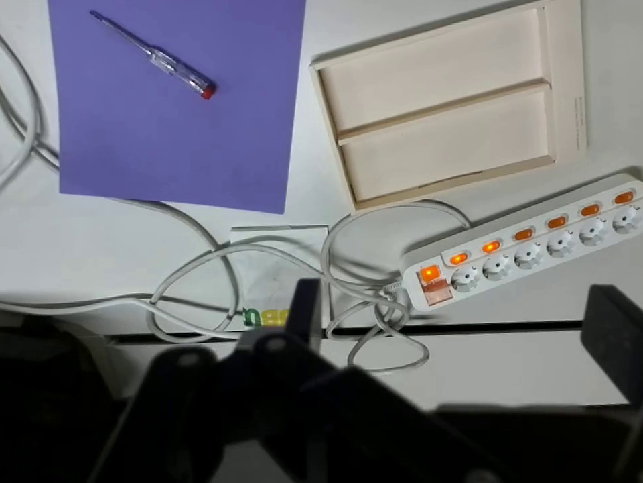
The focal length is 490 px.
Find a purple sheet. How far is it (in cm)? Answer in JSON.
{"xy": [180, 151], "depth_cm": 57.7}
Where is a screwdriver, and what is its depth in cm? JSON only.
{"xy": [163, 61], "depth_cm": 52.5}
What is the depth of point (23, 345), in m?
0.625
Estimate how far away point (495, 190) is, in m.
0.619
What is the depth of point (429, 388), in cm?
76.7
